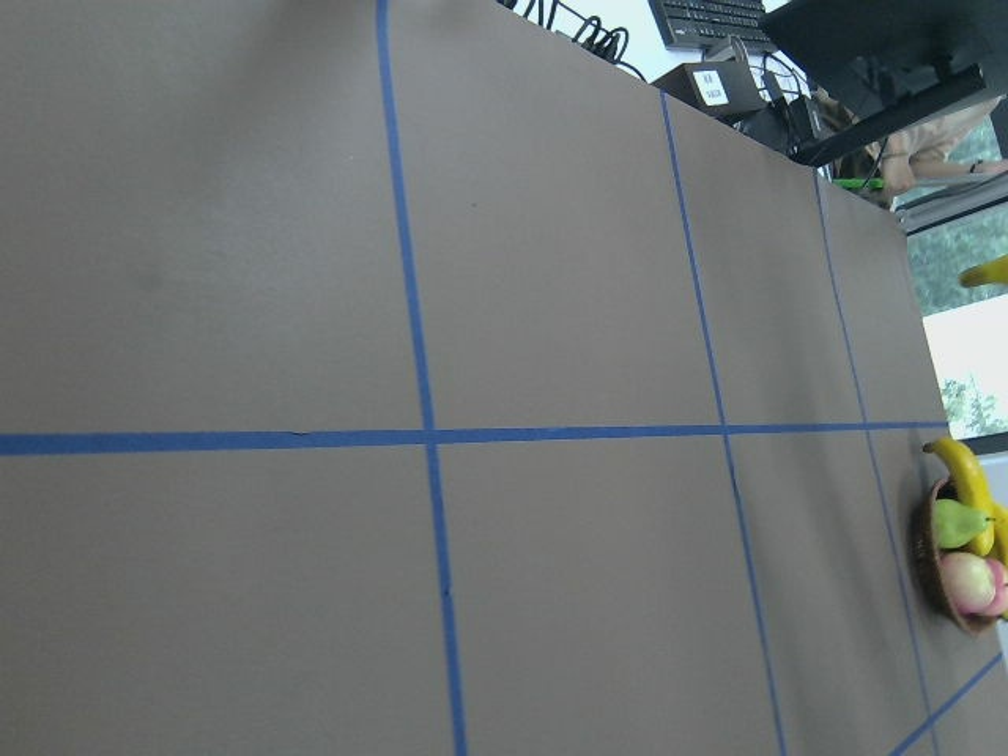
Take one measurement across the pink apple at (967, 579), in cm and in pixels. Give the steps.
Real span ≈ 6.9 cm
Opposite edges: (946, 590), (990, 568)
Span in pixels = √((990 − 946)² + (590 − 568)²) = 49 px
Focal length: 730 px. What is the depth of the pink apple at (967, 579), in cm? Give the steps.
Distance from the camera = focal length × real span ÷ span in pixels = 730 × 6.9 ÷ 49 = 102.8 cm
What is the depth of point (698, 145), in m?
0.877
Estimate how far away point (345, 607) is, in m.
0.425
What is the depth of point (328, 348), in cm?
45.6
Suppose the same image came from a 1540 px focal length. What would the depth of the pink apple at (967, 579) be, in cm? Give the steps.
Distance from the camera = focal length × real span ÷ span in pixels = 1540 × 6.9 ÷ 49 = 216.9 cm
